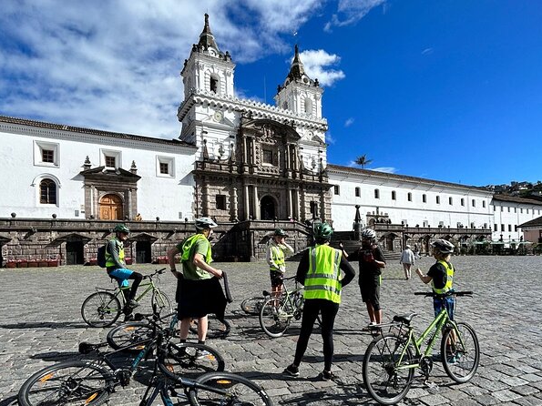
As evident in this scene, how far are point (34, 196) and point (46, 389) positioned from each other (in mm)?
27856

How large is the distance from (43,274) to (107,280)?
17.9 feet

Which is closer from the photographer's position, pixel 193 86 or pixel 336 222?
pixel 193 86

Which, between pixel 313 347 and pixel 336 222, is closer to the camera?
pixel 313 347

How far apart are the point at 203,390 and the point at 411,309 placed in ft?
23.7

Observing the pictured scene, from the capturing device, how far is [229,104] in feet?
116

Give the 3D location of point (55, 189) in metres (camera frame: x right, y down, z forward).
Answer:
(-16.84, -1.04, 27.07)

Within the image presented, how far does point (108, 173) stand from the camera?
2892cm

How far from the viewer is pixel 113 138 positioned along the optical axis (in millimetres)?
29577

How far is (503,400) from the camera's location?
3971 mm

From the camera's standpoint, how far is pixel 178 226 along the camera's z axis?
2919 cm

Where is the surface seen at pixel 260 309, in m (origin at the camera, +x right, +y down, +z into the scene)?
(-0.22, 2.19, 7.08)

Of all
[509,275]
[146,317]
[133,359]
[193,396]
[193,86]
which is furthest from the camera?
[193,86]

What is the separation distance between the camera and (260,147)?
121 feet

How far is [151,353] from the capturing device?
362 centimetres

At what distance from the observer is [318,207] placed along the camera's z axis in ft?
130

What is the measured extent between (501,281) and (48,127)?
102 feet

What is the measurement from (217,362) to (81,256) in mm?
25160

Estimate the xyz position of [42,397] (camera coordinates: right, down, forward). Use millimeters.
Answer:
(-2210, 1879, 3356)

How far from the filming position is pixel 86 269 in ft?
70.0

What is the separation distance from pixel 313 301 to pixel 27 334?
19.2 ft

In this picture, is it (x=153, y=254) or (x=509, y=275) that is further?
(x=153, y=254)

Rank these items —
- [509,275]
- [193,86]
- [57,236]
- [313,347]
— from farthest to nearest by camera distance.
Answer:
1. [193,86]
2. [57,236]
3. [509,275]
4. [313,347]
